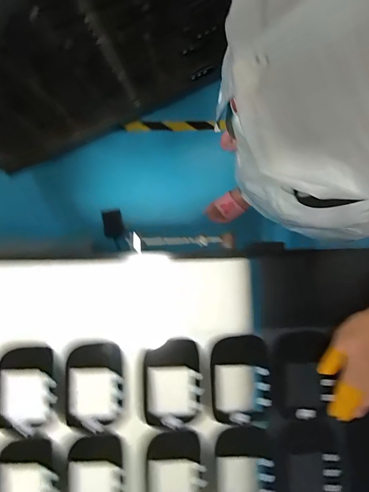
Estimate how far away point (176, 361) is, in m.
0.483
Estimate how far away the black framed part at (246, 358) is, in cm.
49.5
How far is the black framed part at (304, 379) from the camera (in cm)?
50.7
